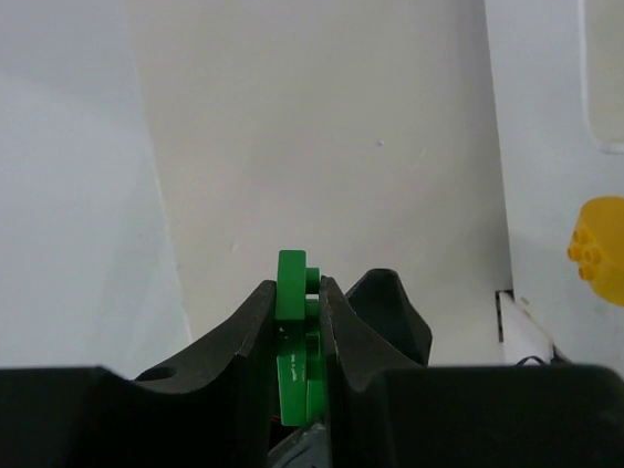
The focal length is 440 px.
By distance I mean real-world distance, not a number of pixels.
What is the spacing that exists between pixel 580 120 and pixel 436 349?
492mm

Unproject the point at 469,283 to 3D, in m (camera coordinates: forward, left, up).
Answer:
(0.747, -0.270, -0.085)

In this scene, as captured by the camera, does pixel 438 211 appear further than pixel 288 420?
Yes

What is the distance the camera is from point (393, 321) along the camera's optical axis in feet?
0.676

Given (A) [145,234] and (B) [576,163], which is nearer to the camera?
(B) [576,163]

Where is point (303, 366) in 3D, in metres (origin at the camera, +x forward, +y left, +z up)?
(0.144, 0.003, -0.044)

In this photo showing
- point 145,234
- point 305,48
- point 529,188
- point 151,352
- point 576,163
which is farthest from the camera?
point 151,352

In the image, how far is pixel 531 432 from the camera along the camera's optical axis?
0.030m

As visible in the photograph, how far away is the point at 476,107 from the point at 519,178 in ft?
0.587

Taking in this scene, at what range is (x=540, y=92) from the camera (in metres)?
0.464

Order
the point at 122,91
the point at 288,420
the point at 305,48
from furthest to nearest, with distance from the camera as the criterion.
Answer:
the point at 122,91, the point at 305,48, the point at 288,420

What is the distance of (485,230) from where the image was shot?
2.387ft

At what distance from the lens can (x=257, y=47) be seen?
2.276 ft

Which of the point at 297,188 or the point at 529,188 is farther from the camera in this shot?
the point at 297,188

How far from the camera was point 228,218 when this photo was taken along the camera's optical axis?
751 millimetres

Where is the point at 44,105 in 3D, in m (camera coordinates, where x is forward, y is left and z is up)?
(0.757, 0.467, 0.224)

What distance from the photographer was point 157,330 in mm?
847

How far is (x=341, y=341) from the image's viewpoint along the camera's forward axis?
0.090 metres

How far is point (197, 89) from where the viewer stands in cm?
71.2

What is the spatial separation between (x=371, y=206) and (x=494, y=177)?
0.205 metres

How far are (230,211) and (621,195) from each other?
1.832ft

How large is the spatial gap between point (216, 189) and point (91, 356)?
441 mm

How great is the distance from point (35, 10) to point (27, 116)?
0.177m
